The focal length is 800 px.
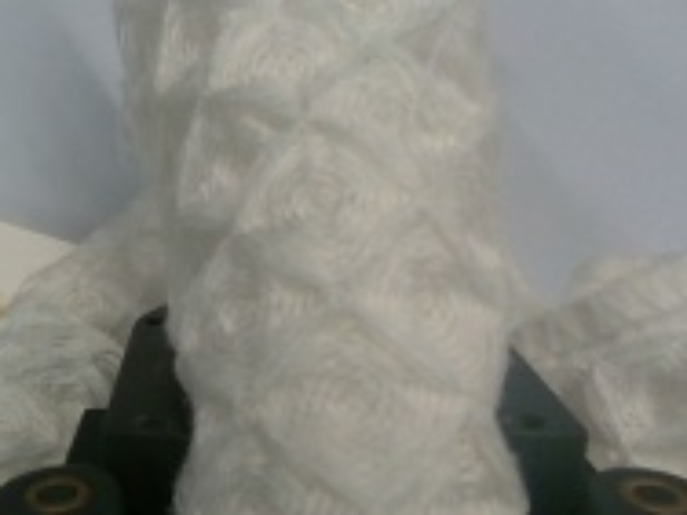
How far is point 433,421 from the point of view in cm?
7.1

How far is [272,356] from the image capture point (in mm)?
71

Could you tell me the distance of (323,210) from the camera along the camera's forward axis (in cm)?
7.5

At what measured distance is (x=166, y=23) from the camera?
3.39 inches

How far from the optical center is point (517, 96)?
16.5 cm

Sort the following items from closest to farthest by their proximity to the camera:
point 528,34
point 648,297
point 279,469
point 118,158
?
1. point 279,469
2. point 648,297
3. point 118,158
4. point 528,34

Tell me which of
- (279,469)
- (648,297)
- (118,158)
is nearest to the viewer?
(279,469)

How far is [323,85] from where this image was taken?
79 mm

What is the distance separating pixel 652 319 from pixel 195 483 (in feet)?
0.189

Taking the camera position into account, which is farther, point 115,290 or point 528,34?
point 528,34

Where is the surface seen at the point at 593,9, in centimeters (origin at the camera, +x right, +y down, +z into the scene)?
(5.2, -5.2, 18.0)

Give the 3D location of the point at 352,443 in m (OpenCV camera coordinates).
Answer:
(0.001, 0.016, 0.067)

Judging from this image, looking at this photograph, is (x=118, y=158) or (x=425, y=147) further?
(x=118, y=158)

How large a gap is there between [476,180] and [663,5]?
0.121 m

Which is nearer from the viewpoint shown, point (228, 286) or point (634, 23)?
point (228, 286)

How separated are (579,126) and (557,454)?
9.9 cm

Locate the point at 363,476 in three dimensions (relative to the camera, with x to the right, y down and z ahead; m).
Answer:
(0.002, 0.018, 0.066)

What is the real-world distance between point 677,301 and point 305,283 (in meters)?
0.049

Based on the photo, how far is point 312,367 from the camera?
7.0 centimetres

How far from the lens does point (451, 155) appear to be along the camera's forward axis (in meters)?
0.083

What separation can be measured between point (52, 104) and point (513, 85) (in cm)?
9.1

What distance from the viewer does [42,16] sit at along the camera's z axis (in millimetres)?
161
